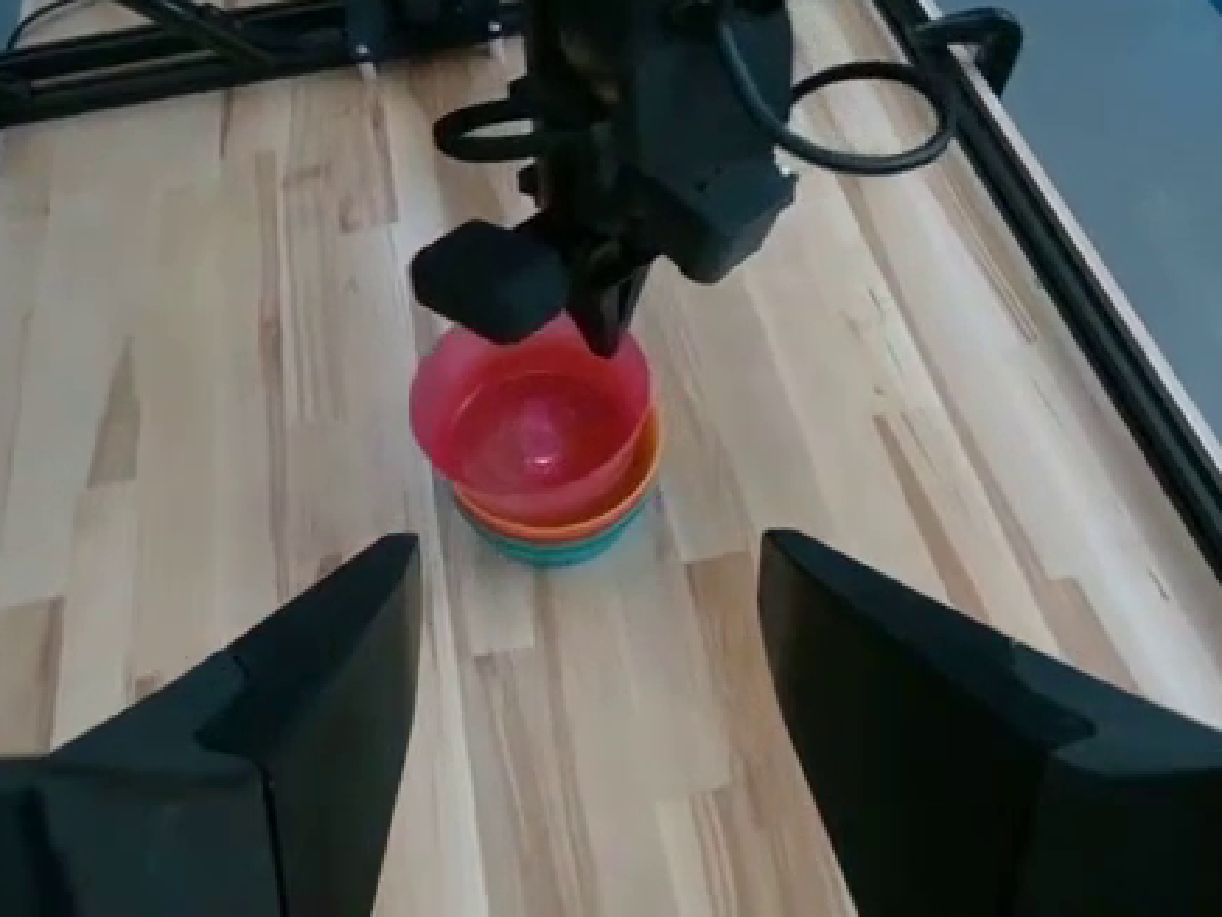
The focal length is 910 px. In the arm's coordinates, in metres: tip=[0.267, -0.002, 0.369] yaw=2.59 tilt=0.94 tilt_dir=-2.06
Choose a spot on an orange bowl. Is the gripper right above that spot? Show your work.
Orange bowl: pixel (632, 486)
Going straight down, the gripper lands at: (611, 895)
Gap right in the picture ≈ 0.021 m
Gap up in the picture ≈ 0.187 m
Picture right, in the arm's axes = (cos(yaw), sin(yaw)) = (cos(2.59), sin(2.59)) = (-0.852, 0.524)
Picture up, in the arm's axes = (-sin(yaw), cos(yaw)) = (-0.524, -0.852)
Move = gap right × picture right + gap up × picture up = 0.021 × (-0.852, 0.524) + 0.187 × (-0.524, -0.852) = (-0.116, -0.148) m
New position = tip + move = (0.267, -0.002) + (-0.116, -0.148) = (0.151, -0.150) m
Length of the move = √((-0.116)² + (-0.148)²) = 0.188 m
Lined up (within 0.02 m)? 0.188 ≥ 0.02, so no
